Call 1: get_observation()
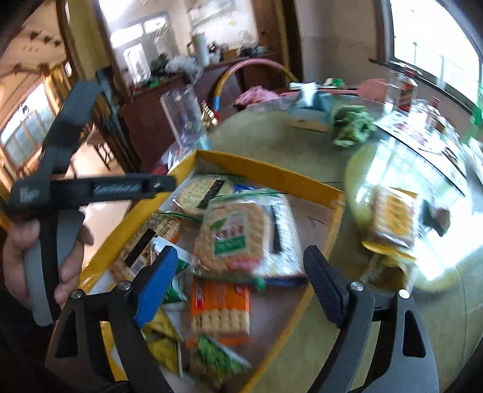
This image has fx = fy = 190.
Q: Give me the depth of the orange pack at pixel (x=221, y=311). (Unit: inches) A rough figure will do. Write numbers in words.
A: six inches
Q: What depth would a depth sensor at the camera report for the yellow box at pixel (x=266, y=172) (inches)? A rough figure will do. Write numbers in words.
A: nine inches
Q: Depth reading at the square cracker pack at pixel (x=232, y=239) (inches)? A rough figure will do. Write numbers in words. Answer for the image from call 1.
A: six inches
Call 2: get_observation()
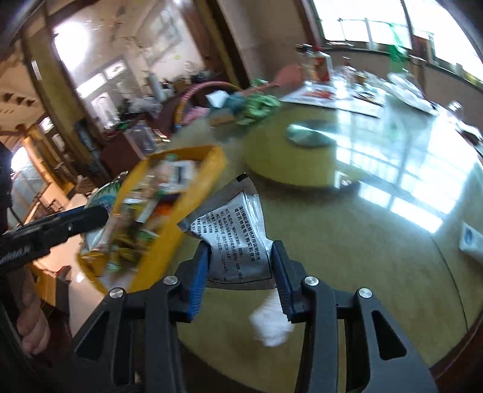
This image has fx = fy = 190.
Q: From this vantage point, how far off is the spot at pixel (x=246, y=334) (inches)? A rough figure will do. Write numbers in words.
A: seven inches
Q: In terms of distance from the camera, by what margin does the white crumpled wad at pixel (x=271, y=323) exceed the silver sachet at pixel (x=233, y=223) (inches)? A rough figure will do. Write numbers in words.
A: one inch
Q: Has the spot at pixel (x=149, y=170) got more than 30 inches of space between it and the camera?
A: no
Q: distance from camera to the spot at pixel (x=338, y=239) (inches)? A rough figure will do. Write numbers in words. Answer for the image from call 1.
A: nine inches
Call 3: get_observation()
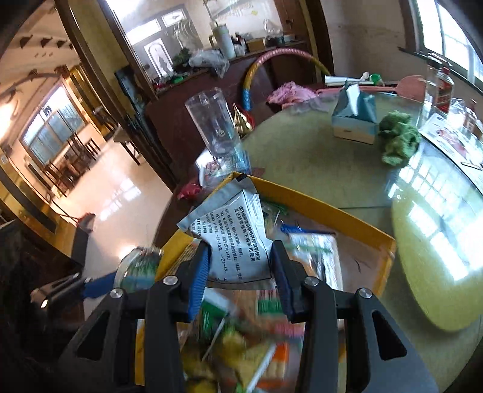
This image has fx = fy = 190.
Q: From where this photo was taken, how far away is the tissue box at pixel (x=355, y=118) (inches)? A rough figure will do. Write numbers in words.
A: ten inches
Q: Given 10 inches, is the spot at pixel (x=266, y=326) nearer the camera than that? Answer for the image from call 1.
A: yes
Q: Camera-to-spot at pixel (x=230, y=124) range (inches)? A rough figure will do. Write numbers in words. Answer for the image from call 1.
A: seventeen inches
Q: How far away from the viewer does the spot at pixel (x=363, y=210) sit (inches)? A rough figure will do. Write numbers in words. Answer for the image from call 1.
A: nine inches
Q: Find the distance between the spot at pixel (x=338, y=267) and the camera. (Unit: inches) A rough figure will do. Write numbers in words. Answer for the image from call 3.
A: six inches
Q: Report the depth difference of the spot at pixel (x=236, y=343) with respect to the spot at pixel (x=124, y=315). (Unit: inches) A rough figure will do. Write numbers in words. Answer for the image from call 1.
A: three inches
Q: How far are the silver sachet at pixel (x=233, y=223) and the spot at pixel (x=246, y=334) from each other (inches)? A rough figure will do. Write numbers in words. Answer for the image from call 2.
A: six inches
